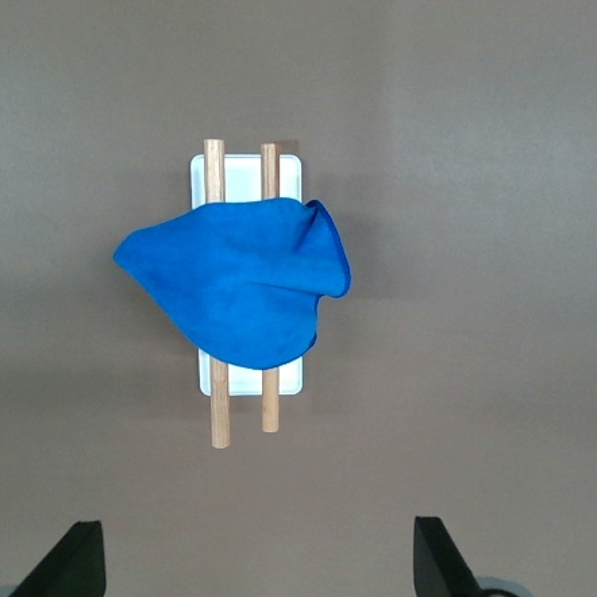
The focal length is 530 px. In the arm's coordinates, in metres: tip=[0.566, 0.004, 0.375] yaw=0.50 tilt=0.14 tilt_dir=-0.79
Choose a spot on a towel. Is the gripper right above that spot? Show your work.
Towel: at (243, 277)
Going straight down, the gripper lands at: (268, 340)
Gap right in the image ≈ -0.015 m
Gap up in the image ≈ 0.052 m
Image right, in the arm's axes = (cos(yaw), sin(yaw)) = (cos(0.50), sin(0.50)) = (0.878, 0.479)
Image up, in the arm's axes = (-sin(yaw), cos(yaw)) = (-0.479, 0.878)
Move = gap right × image right + gap up × image up = -0.015 × (0.878, 0.479) + 0.052 × (-0.479, 0.878) = (-0.038, 0.038) m
Goal = tip + move = (0.566, 0.004) + (-0.038, 0.038) = (0.528, 0.042) m
Distance to move = √((-0.038)² + 0.038²) = 0.054 m
Lined up (within 0.02 m)? 0.054 ≥ 0.02, so no
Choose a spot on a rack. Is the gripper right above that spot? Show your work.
Rack: at (216, 412)
Going straight down, the gripper lands at: (268, 340)
Gap right in the image ≈ -0.044 m
Gap up in the image ≈ -0.059 m
Image right, in the arm's axes = (cos(yaw), sin(yaw)) = (cos(0.50), sin(0.50)) = (0.878, 0.479)
Image up, in the arm's axes = (-sin(yaw), cos(yaw)) = (-0.479, 0.878)
Move = gap right × image right + gap up × image up = -0.044 × (0.878, 0.479) + (-0.059) × (-0.479, 0.878) = (-0.010, -0.073) m
Goal = tip + move = (0.566, 0.004) + (-0.010, -0.073) = (0.556, -0.069) m
Distance to move = √((-0.010)² + (-0.073)²) = 0.074 m
Lined up (within 0.02 m)? 0.074 ≥ 0.02, so no
